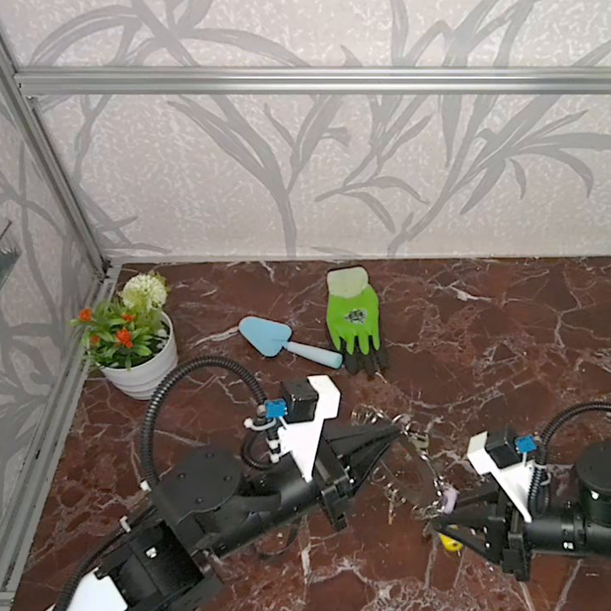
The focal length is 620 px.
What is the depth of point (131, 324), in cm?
93.2
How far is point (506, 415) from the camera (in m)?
1.015
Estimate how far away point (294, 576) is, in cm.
85.1
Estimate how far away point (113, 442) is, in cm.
98.2
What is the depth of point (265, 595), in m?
0.835
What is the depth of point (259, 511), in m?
0.557
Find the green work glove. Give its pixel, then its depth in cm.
(353, 309), 113.8 cm
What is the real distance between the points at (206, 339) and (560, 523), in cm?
71.6
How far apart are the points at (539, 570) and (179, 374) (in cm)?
61.4
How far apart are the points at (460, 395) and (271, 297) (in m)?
0.403
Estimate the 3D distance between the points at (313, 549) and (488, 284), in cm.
59.4
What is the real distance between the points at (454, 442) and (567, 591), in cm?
25.9
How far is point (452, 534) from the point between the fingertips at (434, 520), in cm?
2.6
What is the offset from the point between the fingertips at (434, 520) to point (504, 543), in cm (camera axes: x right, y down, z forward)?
6.5, 0.6, -5.0
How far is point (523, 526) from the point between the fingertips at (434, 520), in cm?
10.9
